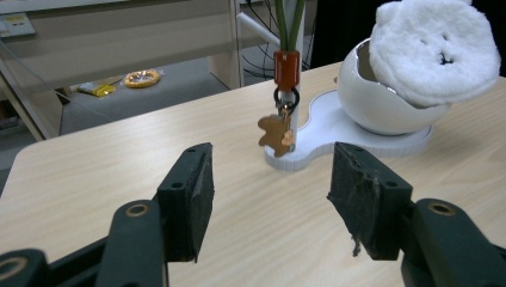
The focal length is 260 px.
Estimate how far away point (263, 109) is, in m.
0.425
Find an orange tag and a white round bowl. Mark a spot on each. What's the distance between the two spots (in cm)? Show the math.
Orange tag: pixel (287, 74), depth ≈ 24.8 cm
White round bowl: pixel (378, 110), depth ≈ 29.0 cm
Offset in the image plane ≈ 11.3 cm
Depth offset = 29.0 - 24.8 = 4.2 cm
Total distance = √(offset in the image plane² + depth offset²) = √(11.3² + 4.2²) = 12.1 cm
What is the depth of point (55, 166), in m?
0.325
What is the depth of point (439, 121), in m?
0.377
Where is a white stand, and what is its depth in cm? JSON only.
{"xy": [331, 128], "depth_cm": 34.7}
